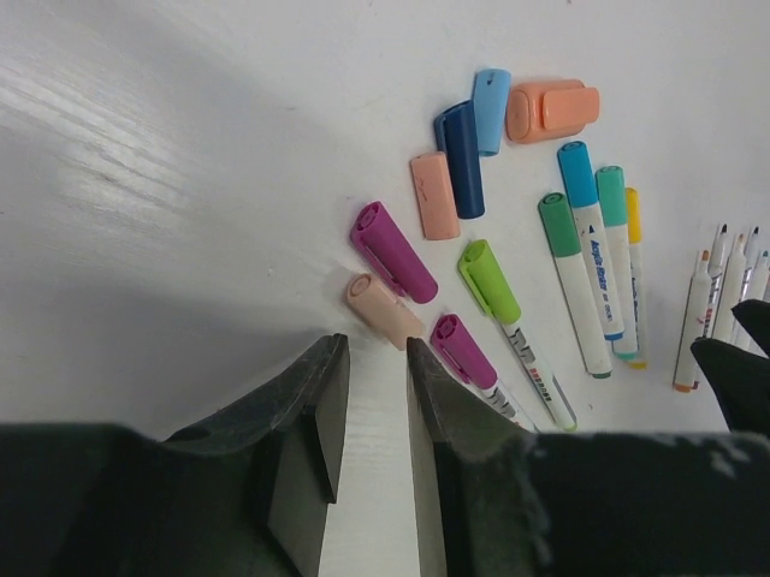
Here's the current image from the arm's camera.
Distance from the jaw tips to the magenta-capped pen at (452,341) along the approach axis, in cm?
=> 1.9cm
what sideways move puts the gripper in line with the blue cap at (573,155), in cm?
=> 8.7cm to the right
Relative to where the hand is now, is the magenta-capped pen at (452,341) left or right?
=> right
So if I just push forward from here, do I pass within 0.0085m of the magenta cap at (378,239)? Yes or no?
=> no
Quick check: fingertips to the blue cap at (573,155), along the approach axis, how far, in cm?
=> 10.4cm
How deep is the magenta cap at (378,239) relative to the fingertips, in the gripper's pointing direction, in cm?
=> 2.7cm
